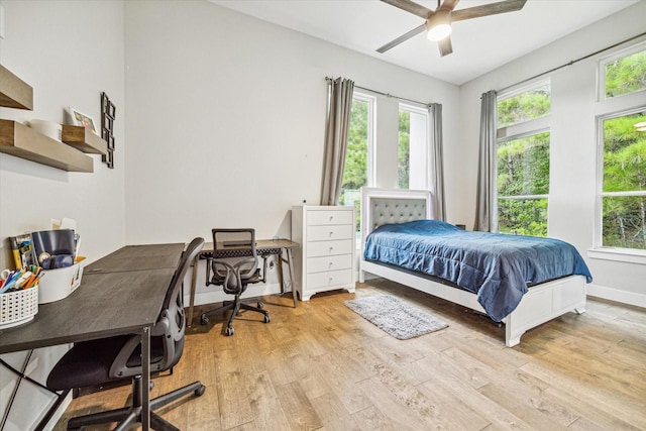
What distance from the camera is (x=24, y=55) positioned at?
1201 millimetres

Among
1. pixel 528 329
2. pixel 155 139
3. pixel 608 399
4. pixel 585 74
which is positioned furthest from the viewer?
pixel 585 74

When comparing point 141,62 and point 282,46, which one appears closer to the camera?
point 141,62

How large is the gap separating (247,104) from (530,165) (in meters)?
3.95

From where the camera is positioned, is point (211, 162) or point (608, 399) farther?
point (211, 162)

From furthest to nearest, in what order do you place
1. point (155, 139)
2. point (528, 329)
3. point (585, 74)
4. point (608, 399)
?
1. point (585, 74)
2. point (155, 139)
3. point (528, 329)
4. point (608, 399)

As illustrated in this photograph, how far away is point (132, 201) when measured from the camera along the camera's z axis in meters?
2.59

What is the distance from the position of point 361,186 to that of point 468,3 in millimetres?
2344

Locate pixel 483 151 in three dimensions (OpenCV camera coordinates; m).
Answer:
(2.50, -0.99, 4.17)

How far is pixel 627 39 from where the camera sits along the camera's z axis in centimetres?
292

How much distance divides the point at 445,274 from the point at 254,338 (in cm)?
180

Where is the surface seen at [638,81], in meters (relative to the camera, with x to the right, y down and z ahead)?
(3.43, -1.46, 2.92)

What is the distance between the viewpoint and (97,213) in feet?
6.32

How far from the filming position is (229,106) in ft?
9.82

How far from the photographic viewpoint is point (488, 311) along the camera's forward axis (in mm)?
2102

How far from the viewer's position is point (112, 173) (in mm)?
2270

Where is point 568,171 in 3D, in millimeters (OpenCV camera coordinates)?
(3105, -561, 3398)

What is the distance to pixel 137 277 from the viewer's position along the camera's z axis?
144 cm

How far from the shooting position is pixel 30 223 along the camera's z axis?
119 centimetres

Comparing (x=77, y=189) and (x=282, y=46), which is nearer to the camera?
(x=77, y=189)

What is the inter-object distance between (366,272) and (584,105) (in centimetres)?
338

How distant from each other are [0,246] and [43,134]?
0.48 meters

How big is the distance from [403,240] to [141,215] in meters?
2.76
